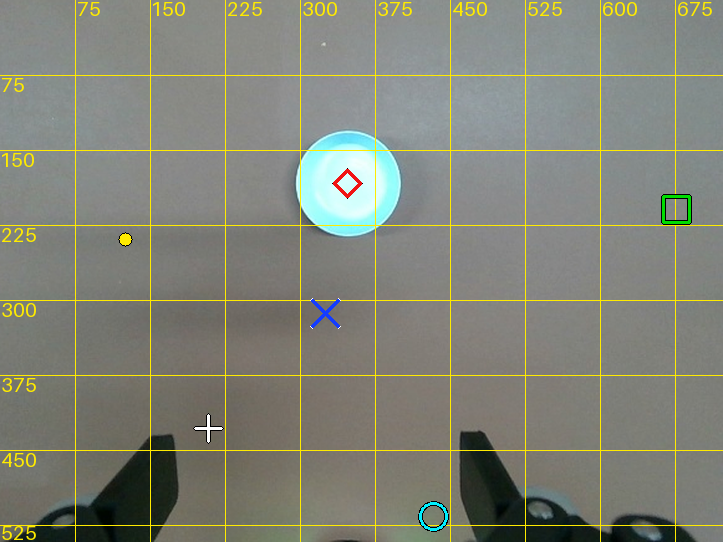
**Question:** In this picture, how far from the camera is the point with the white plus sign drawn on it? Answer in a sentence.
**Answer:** The point with the white plus sign drawn on it sits about 667 mm away.

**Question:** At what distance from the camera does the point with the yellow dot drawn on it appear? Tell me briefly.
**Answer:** About 612 mm.

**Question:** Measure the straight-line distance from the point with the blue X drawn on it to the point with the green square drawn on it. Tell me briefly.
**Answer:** Looks like 452 mm.

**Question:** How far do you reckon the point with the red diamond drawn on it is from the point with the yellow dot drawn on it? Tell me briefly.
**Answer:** approx 297 mm

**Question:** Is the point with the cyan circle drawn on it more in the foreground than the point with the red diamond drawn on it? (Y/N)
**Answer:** N

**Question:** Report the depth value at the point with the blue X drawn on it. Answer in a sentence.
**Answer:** It's roughly 628 mm from the lens.

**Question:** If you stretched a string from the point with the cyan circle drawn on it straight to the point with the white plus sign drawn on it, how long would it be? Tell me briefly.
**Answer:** About 343 mm.

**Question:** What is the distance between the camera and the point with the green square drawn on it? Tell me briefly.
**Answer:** Roughly 590 mm.

